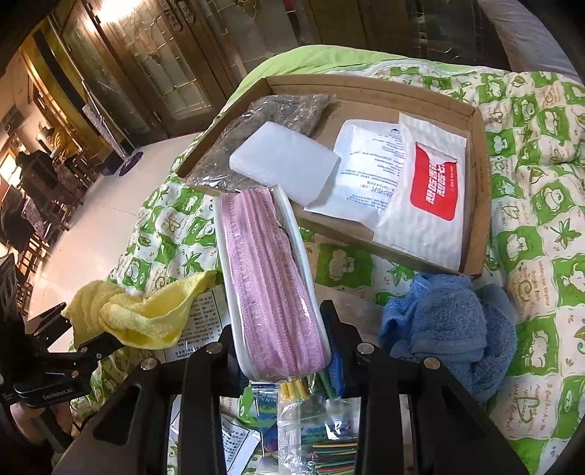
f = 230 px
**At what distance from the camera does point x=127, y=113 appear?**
141.4cm, roughly.

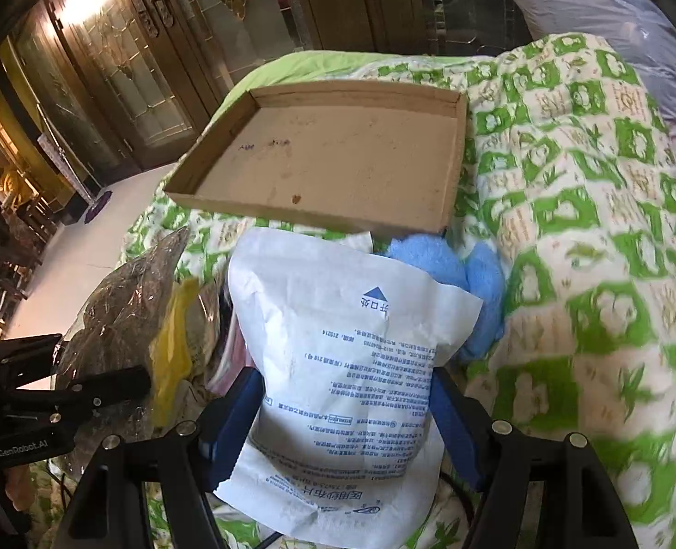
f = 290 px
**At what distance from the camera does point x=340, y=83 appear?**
29.8cm, roughly.

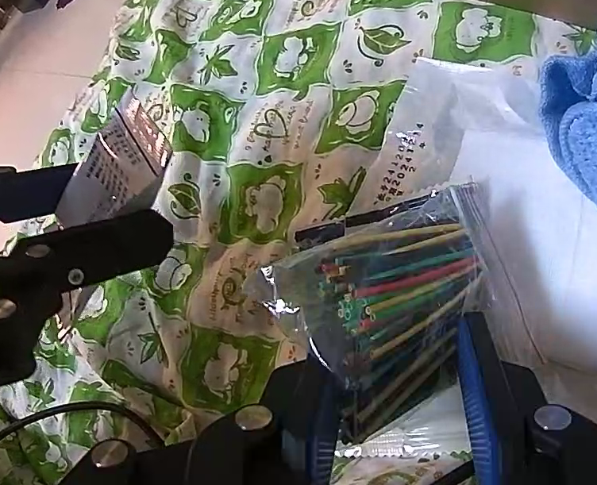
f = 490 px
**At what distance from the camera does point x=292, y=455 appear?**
7.9cm, roughly.

